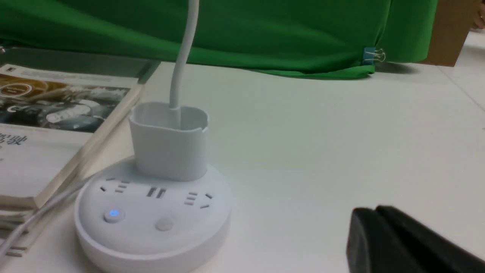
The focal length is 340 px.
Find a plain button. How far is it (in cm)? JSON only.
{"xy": [115, 213], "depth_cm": 28.0}
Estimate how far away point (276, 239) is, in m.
0.314
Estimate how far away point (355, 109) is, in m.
0.552
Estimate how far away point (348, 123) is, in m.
0.511
